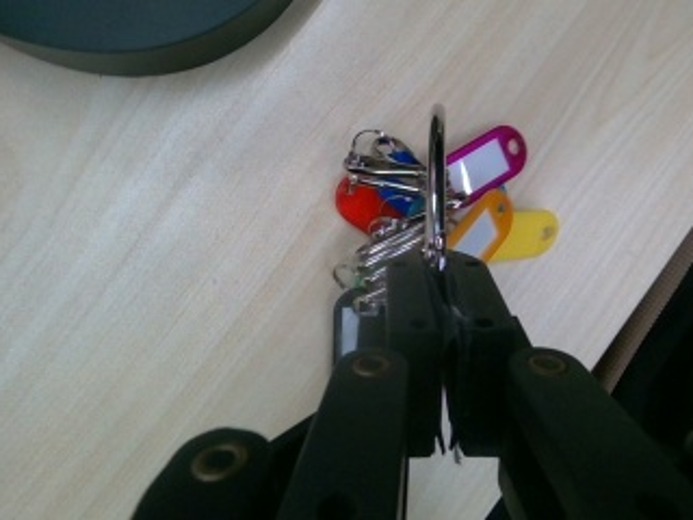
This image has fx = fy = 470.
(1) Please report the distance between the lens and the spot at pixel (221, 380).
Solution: It's about 19.0 cm away.
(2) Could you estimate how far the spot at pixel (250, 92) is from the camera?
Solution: 17.8 cm, roughly.
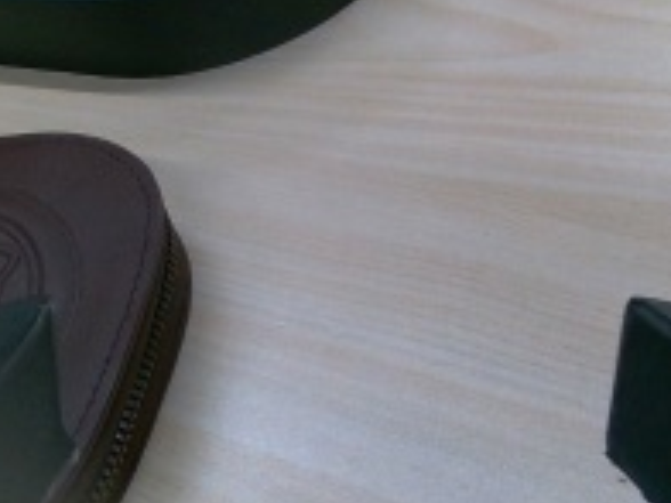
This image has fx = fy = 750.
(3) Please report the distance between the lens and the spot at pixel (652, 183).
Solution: It's about 17.8 cm away.
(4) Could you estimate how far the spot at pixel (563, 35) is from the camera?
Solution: 21.0 cm, roughly.
